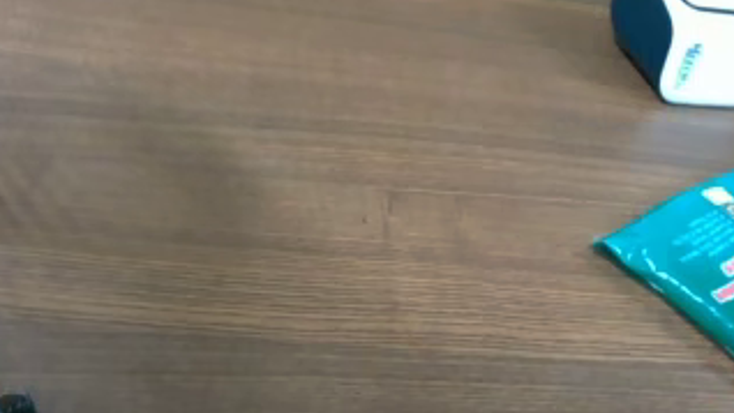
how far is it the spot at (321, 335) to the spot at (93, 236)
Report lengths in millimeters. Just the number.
110
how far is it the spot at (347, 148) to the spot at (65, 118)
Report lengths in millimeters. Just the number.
146
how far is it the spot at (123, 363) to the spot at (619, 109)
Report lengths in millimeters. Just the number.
361
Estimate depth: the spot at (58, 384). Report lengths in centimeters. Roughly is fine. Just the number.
28
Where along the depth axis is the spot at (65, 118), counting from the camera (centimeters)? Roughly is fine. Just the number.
39
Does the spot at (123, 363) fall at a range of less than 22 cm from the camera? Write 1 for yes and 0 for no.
0
